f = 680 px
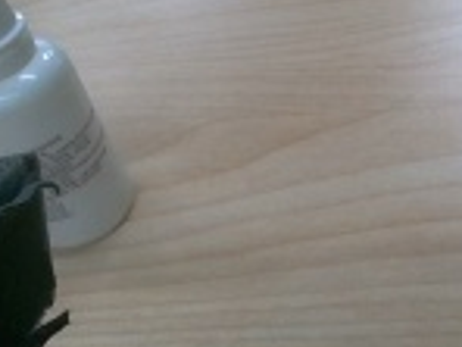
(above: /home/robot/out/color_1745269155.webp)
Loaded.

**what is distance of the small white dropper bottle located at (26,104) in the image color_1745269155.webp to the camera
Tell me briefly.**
I'd say 16.2 cm.

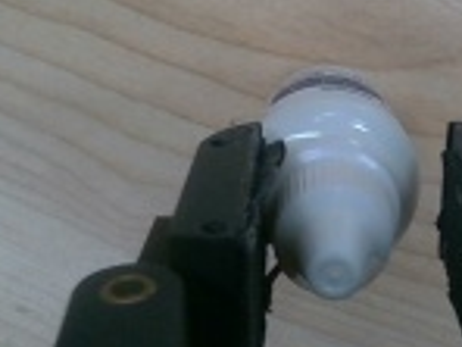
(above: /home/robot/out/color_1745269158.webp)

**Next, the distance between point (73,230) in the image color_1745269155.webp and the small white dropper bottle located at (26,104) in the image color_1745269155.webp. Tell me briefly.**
4.0 cm or so.

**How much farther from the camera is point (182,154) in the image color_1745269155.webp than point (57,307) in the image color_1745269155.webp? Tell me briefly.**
Point (182,154) in the image color_1745269155.webp sits 3.1 cm further back.

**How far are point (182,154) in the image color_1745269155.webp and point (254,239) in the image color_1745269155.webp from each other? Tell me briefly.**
I get 4.5 cm.

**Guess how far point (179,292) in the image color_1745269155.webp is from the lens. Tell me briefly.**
Close to 17.2 cm.

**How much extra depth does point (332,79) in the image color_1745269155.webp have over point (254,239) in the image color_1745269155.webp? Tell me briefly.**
About 3.9 cm further away.

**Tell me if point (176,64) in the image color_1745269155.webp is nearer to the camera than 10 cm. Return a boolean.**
false

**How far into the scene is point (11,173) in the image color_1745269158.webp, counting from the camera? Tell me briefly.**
Depth: 17.2 cm.

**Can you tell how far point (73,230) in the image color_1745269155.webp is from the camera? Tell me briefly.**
18.7 cm from the camera.

